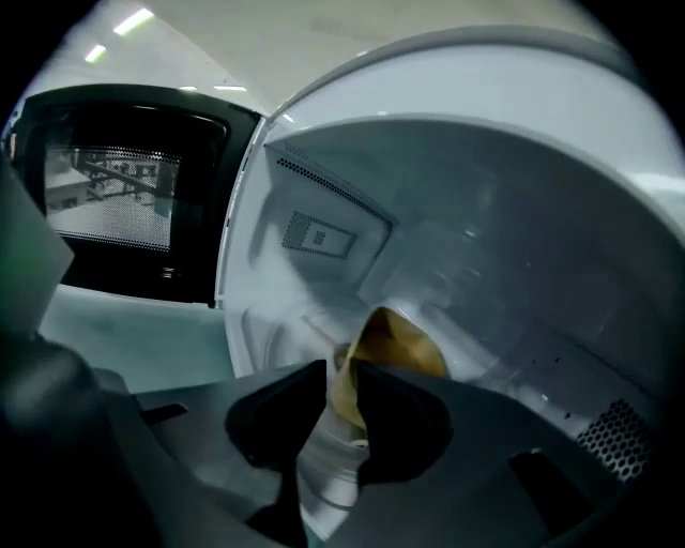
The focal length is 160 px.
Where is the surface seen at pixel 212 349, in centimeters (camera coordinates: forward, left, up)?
(17.0, 17.0, -9.4)

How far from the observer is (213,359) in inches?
6.34

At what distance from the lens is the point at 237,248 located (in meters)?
0.15

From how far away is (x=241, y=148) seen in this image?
0.11m

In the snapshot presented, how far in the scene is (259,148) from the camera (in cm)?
11.1

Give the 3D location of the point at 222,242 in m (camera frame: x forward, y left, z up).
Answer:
(0.147, 0.126, 0.038)

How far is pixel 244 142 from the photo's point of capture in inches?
4.20

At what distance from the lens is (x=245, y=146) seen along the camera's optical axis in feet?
0.36

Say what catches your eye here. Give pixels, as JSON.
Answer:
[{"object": "yellowish container", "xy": [402, 343]}]

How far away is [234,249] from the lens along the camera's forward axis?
15.4cm

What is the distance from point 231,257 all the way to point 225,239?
21 mm

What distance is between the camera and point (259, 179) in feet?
0.42
